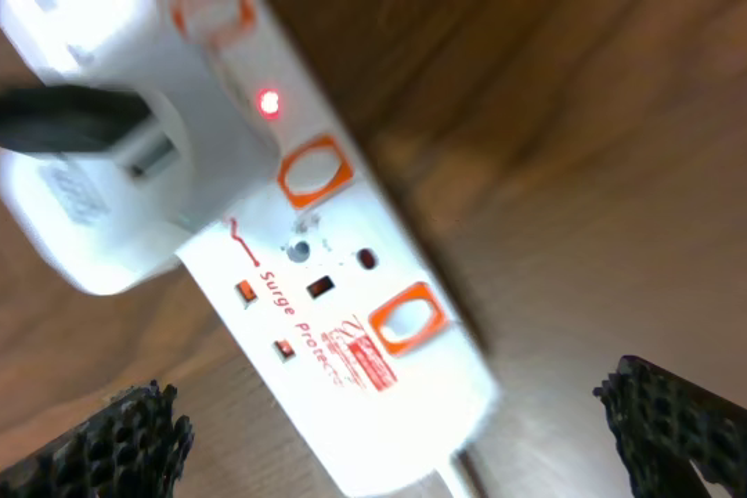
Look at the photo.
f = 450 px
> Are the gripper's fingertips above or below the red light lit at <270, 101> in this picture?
Below.
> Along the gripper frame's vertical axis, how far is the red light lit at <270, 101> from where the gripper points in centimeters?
Up: 5.5 cm.
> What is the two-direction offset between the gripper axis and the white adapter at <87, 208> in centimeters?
Left: 6.9 cm, then up: 3.5 cm.
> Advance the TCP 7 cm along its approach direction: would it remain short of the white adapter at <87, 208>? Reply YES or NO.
NO.
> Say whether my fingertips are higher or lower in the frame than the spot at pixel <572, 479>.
Higher.
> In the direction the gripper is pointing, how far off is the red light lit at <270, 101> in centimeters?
Around 6.8 cm.
